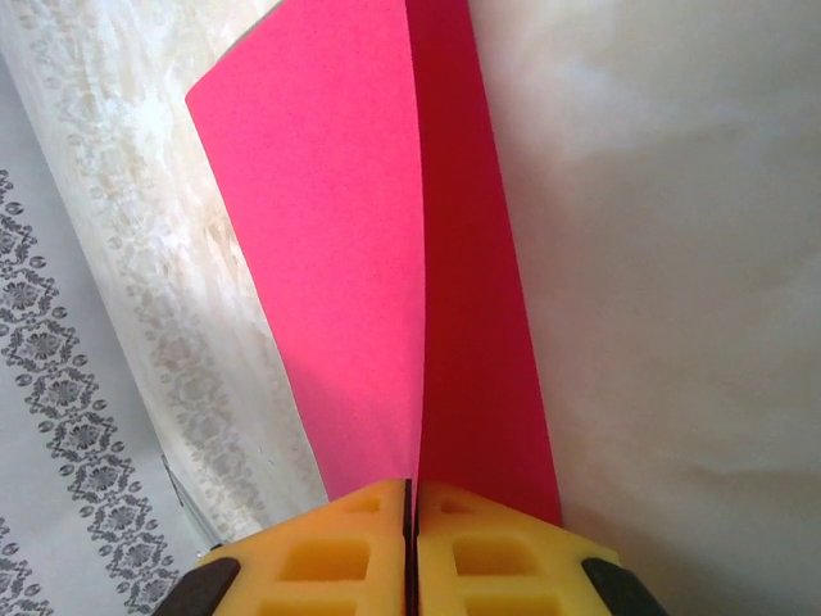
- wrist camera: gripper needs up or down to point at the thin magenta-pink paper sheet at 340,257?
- up
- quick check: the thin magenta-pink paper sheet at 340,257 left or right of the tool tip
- left
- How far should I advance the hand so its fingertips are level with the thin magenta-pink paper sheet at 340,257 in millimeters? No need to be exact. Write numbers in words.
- twenty-eight millimetres
